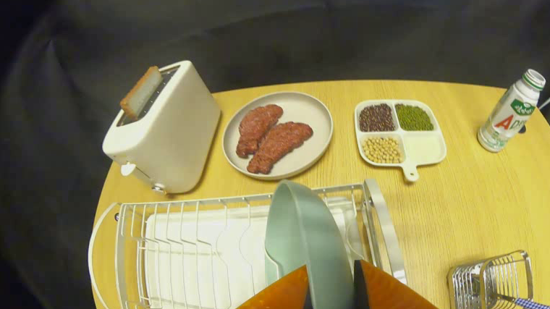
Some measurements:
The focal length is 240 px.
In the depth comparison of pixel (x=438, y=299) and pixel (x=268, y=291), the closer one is pixel (x=268, y=291).
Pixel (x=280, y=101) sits 482mm from the camera.
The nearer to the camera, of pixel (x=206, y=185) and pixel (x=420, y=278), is pixel (x=420, y=278).
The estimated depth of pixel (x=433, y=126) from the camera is 359mm.
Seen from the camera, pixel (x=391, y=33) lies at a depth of 457mm.
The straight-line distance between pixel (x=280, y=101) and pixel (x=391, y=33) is 336mm.
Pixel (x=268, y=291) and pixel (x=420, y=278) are 251mm apart.
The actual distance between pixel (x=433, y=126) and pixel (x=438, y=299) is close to 339mm.
